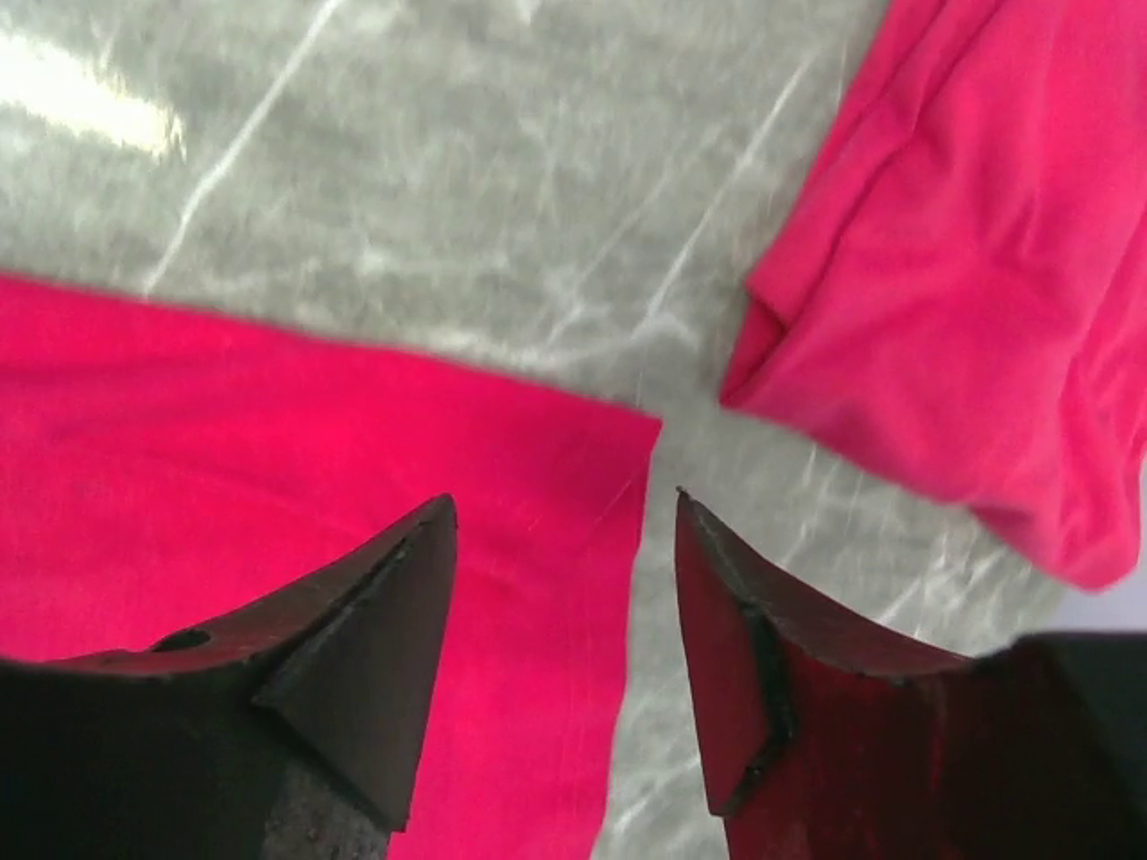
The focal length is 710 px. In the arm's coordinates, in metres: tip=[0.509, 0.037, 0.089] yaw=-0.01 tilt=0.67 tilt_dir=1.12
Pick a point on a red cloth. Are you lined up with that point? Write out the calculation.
Red cloth: at (945, 326)
Where the gripper would land, going straight down: (496, 425)
Error right in the image ≈ 0.147 m
Error up in the image ≈ 0.025 m
Image right, in the arm's axes = (cos(yaw), sin(yaw)) = (cos(-0.01), sin(-0.01)) = (1.000, -0.010)
Image up, in the arm's axes = (-sin(yaw), cos(yaw)) = (0.010, 1.000)
Move = error right * image right + error up * image up = 0.147 * (1.000, -0.010) + 0.025 * (0.010, 1.000) = (0.147, 0.024) m
New position = tip + move = (0.509, 0.037) + (0.147, 0.024) = (0.656, 0.061) m
Length of the move = sqrt(0.147^2 + 0.024^2) = 0.149 m
Lined up (within 0.02 m)? 0.149 >= 0.02, so no
